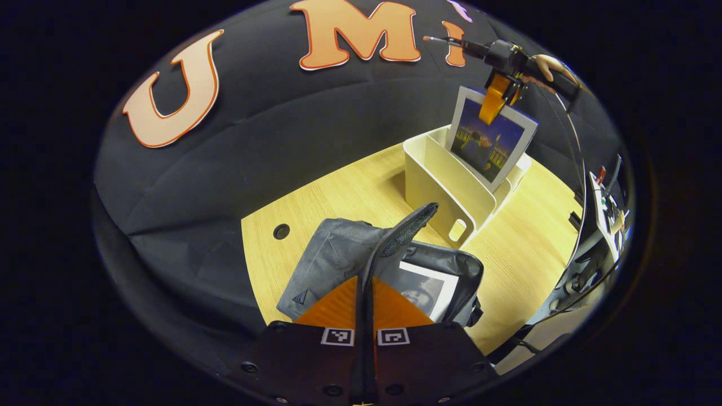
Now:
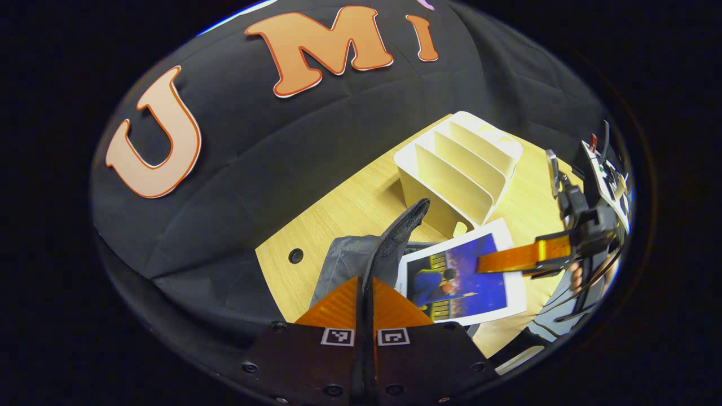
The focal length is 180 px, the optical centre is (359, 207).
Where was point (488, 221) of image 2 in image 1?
[485, 227]
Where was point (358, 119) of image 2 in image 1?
[374, 105]
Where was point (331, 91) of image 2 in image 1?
[354, 73]
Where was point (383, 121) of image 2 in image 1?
[397, 113]
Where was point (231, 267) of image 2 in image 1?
[213, 235]
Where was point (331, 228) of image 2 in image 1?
[323, 208]
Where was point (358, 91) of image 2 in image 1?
[380, 78]
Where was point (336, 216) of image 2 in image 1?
[331, 198]
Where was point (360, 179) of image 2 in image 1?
[363, 166]
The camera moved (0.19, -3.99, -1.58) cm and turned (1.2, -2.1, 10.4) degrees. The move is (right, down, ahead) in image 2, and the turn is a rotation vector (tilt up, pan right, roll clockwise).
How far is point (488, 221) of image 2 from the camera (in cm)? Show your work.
Match in image 1: (485, 227)
Lens distortion: too large to triangulate
Estimated depth ≈ 39.6 cm
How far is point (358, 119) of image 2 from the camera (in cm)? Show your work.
Match in image 1: (374, 105)
Lens distortion: too large to triangulate
Estimated depth ≈ 48.3 cm
